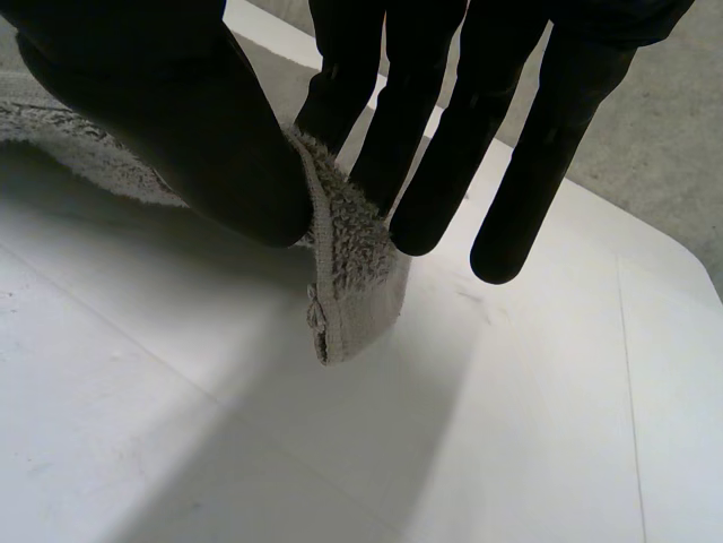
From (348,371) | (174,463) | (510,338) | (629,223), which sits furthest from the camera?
(629,223)

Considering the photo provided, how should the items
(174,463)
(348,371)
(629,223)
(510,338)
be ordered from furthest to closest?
(629,223), (510,338), (348,371), (174,463)

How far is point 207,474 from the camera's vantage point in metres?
0.146

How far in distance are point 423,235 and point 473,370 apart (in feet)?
0.410

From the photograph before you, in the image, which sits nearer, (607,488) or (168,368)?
(168,368)

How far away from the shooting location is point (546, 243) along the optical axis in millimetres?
381

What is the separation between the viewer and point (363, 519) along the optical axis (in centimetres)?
15.5

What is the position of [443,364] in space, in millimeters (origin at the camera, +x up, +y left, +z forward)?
(-49, -44, 226)

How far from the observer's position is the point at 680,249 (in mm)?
540

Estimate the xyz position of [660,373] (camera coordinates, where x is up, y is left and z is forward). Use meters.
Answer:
(-0.073, -0.210, 0.305)

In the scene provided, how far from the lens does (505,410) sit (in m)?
0.220

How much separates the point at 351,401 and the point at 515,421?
0.087m

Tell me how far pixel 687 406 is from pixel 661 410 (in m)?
0.032

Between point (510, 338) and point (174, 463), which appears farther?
point (510, 338)

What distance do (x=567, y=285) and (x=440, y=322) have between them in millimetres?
148

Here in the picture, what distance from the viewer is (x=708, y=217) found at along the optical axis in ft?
1.819

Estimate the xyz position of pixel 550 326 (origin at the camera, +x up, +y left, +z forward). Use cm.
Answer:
(-3.8, -12.6, 29.0)

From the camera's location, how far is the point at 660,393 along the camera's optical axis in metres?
0.288

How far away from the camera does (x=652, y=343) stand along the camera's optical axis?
0.333 m

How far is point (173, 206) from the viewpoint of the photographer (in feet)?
0.754

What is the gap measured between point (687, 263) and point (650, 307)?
0.637 feet

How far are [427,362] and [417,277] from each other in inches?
2.47

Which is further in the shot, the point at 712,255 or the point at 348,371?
the point at 712,255
